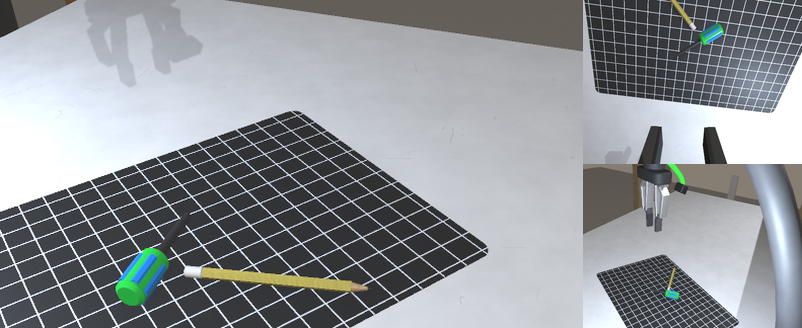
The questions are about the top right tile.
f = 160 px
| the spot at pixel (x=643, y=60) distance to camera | 33.6 centimetres |
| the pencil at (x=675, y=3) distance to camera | 28.8 centimetres |
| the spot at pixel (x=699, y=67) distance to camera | 34.9 centimetres |
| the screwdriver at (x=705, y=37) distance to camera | 29.9 centimetres |
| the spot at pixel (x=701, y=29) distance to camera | 31.7 centimetres |
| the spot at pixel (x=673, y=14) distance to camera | 30.2 centimetres |
